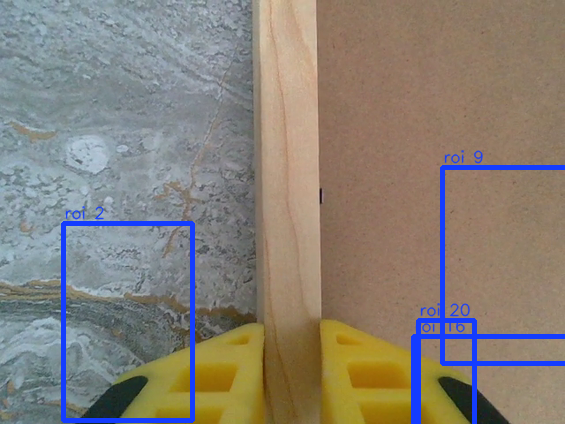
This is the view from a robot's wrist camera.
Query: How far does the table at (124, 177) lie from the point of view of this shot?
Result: 93 millimeters
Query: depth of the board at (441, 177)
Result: 112 millimeters
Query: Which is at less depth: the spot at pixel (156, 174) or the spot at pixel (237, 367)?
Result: the spot at pixel (237, 367)
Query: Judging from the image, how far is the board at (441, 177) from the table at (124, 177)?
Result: 96 millimeters
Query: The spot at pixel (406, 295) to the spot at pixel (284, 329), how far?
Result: 44 millimeters
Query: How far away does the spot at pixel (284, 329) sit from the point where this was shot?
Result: 88 millimeters
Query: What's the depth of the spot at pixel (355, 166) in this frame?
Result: 107 millimeters
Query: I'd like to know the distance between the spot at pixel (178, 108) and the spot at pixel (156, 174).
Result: 19 millimeters
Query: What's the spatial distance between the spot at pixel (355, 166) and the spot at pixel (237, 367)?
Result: 67 millimeters
